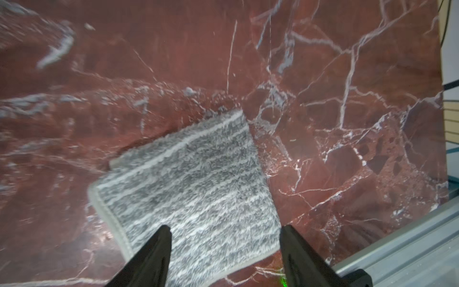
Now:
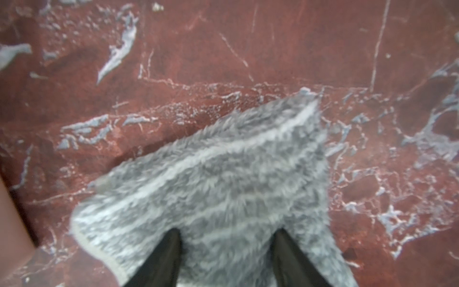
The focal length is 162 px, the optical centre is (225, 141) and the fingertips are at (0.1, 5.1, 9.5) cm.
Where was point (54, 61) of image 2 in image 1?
[0, 51]
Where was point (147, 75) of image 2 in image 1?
[79, 69]
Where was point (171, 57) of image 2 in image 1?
[98, 59]
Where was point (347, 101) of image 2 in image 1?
[214, 97]
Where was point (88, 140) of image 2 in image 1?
[25, 111]
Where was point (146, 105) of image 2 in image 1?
[78, 89]
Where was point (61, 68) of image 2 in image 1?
[6, 57]
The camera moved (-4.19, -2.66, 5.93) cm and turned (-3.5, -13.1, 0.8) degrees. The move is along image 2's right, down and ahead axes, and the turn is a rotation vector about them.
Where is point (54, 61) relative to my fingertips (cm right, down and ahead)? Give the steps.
In image 1: (0, 51)
Lens distortion: small
Corrected for the turn = (0, 51) rotated by (3.5, 13.1, -0.8) degrees = (78, 63)
Shift in x = 78 - 54 = 24 px
Pixels from centre = 78 - 225 = -147 px
Depth = (focal length * move right - pixels from centre * move ahead) / shift = (162 * (-4.19) - (-147) * 5.93) / 24 = (-678.78 - (-871.71)) / 24 = 192.93 / 24 = 8.0 cm
Right of the camera: about -8.6 cm
Down from the camera: about -3.7 cm
From the fingertips = (right, down, depth) - fingertips = (-8.6, -3.7, 8.0) - (0.1, 5.1, 9.5) = (-8.7, -8.8, -1.5) cm
Is that point where the fingertips would close? no
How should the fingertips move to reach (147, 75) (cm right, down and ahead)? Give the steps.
In image 1: (79, 69)
Lens distortion: small
Corrected for the turn = (79, 69) rotated by (3.5, 13.1, -0.8) degrees = (132, 71)
Shift in x = 132 - 147 = -15 px
Pixels from centre = 132 - 225 = -93 px
Depth = (focal length * move right - pixels from centre * move ahead) / shift = (162 * (-4.19) - (-93) * 5.93) / (-15) = (-678.78 - (-551.49)) / (-15) = -127.29 / (-15) = 8.5 cm
Right of the camera: about -4.1 cm
Down from the camera: about -3.2 cm
From the fingertips = (right, down, depth) - fingertips = (-4.1, -3.2, 8.5) - (0.1, 5.1, 9.5) = (-4.2, -8.3, -1.0) cm
Is that point where the fingertips would close? no
